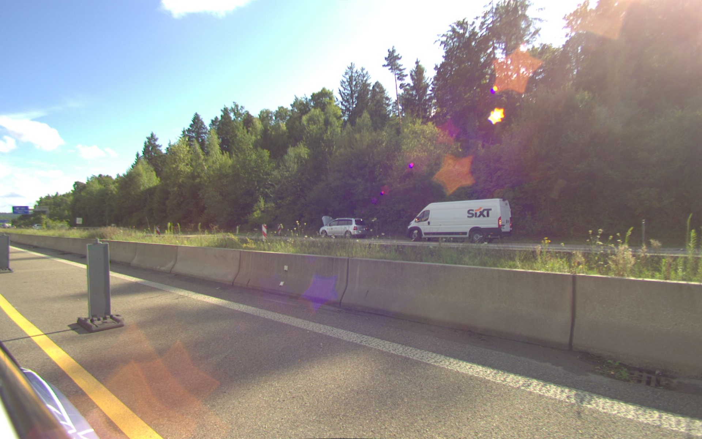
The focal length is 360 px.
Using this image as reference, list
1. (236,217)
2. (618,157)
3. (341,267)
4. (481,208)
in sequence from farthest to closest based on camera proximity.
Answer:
(236,217), (618,157), (481,208), (341,267)

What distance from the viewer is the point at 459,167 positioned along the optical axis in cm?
2760

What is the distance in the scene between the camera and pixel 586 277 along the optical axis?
4.19 meters

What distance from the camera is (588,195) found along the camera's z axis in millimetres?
23080

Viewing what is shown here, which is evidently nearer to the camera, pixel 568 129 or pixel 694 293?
pixel 694 293

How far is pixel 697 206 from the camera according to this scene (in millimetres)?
19343

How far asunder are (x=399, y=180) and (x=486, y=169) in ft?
23.0

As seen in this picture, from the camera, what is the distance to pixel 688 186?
1982 centimetres

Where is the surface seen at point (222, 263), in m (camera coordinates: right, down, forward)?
(-3.16, 1.12, 9.32)

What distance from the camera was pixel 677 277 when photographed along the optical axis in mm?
3906

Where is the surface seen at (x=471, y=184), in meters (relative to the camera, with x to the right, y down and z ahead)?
(9.42, -2.43, 27.33)

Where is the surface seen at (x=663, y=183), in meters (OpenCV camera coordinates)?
(17.76, -1.86, 20.39)

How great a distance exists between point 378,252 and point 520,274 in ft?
10.9

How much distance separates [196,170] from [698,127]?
53736mm

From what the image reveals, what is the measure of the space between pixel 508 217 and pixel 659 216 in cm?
814

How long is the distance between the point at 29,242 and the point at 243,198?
2304 cm

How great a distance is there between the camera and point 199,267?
32.8 ft

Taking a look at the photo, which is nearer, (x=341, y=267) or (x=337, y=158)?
(x=341, y=267)

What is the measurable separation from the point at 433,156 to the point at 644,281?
88.9ft

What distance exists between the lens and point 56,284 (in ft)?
30.8

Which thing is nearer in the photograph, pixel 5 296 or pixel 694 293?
pixel 694 293

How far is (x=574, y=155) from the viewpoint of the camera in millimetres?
22681

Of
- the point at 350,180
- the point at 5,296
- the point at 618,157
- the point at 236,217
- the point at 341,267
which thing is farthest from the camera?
the point at 236,217
